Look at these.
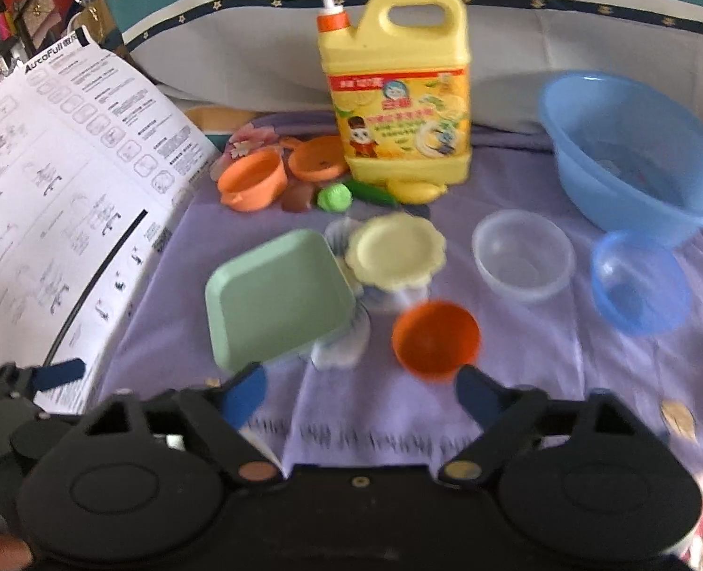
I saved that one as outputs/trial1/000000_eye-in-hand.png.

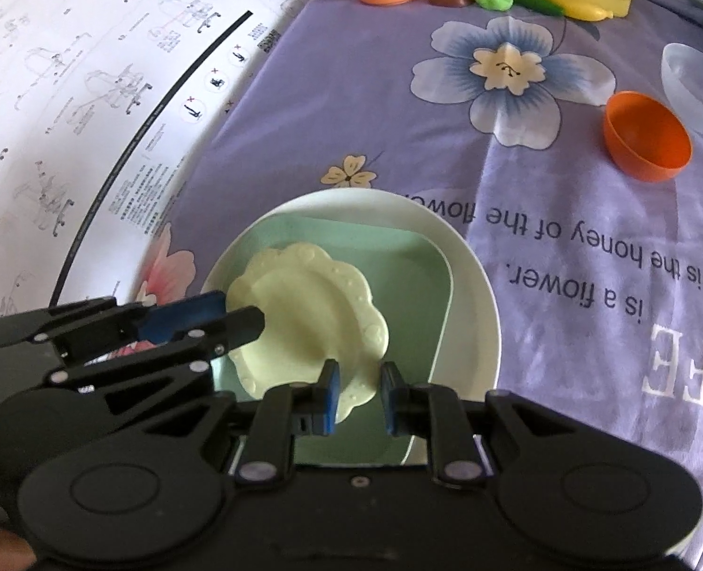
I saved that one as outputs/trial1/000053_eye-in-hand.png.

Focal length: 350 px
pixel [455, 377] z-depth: 6.1 inches
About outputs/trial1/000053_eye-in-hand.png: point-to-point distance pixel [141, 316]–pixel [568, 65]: 13.8 inches
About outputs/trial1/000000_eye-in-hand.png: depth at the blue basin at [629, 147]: 13.6 inches
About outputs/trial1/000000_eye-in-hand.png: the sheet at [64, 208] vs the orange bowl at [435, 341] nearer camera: the orange bowl
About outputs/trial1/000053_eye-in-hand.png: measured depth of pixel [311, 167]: 9.9 inches
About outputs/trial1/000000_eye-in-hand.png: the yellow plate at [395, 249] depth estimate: 13.7 inches
